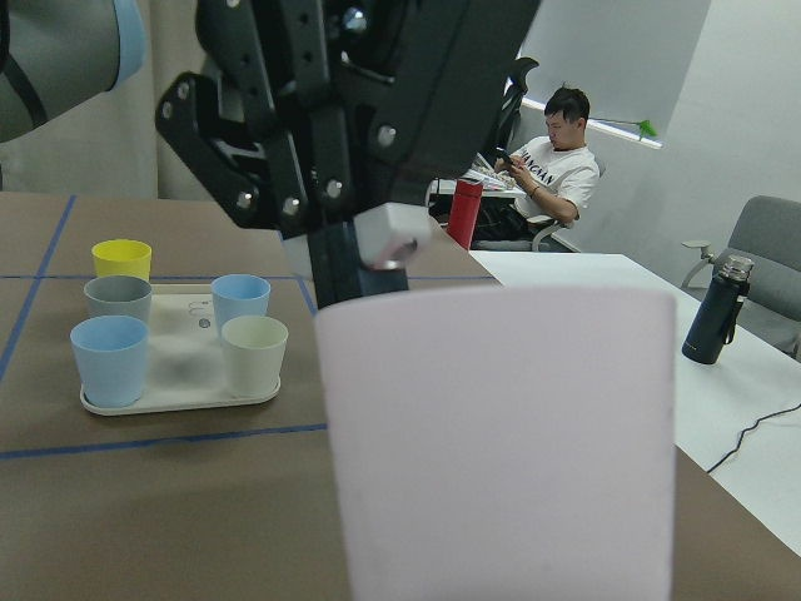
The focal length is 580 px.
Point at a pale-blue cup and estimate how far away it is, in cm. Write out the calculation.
Location: (238, 293)
Edge pixels: (213, 306), (268, 299)
Span in pixels = √((268 − 213)² + (306 − 299)²) = 55 px
Real span ≈ 7.1 cm
Depth = focal length × real span / span in pixels = 580 × 7.1 / 55 = 74.9 cm
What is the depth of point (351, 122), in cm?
17.5
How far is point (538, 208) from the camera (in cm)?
266.3
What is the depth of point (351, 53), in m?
0.175
